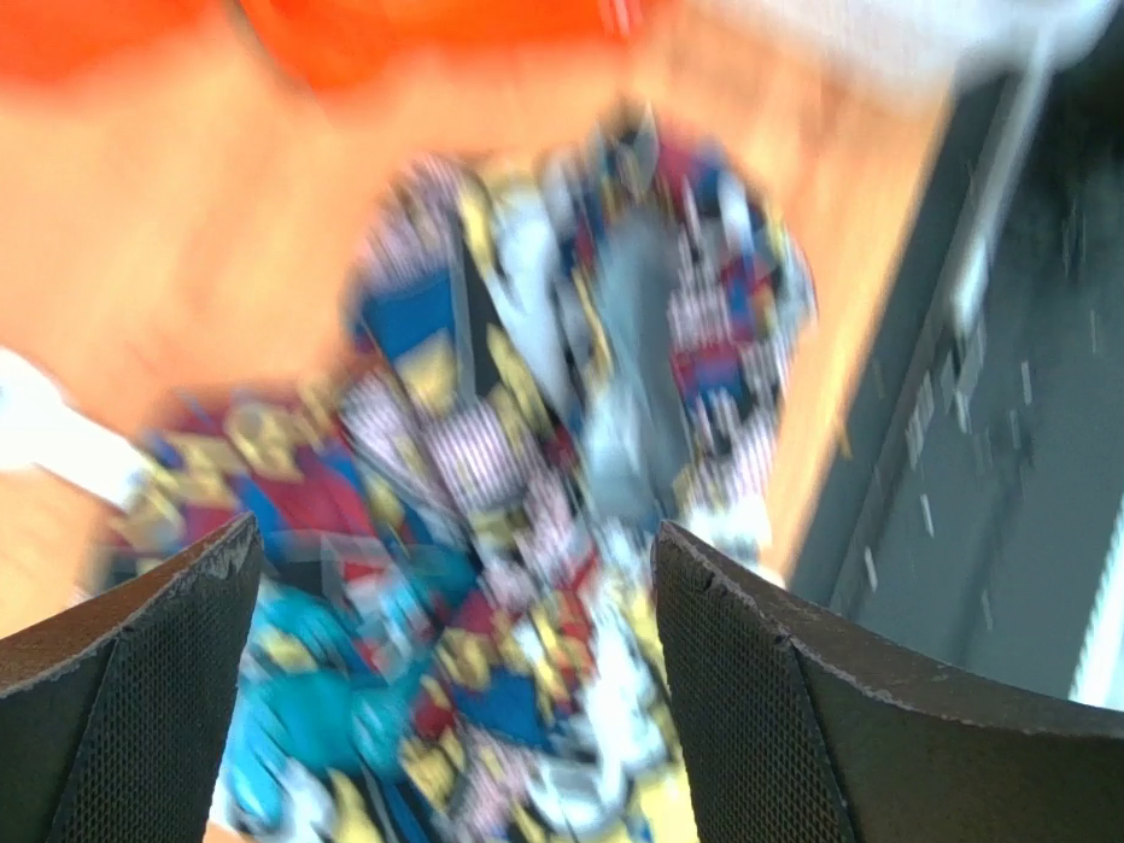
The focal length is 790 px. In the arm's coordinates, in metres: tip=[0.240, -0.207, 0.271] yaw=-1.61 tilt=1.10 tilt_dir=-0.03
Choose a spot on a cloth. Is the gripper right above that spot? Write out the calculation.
Cloth: pixel (546, 417)
Where the gripper would land: (464, 587)
Error right in the picture ≈ 0.041 m
Error up in the picture ≈ 0.084 m
Picture right, in the arm's axes = (cos(yaw), sin(yaw)) = (cos(-1.61), sin(-1.61)) = (-0.039, -0.999)
Picture up, in the arm's axes = (-sin(yaw), cos(yaw)) = (0.999, -0.039)
Move = error right × picture right + error up × picture up = 0.041 × (-0.039, -0.999) + 0.084 × (0.999, -0.039) = (0.082, -0.044) m
Goal = tip + move = (0.240, -0.207) + (0.082, -0.044) = (0.322, -0.251) m
Distance to move = √(0.082² + (-0.044)²) = 0.093 m
Lined up (within 0.02 m)? 0.093 ≥ 0.02, so no
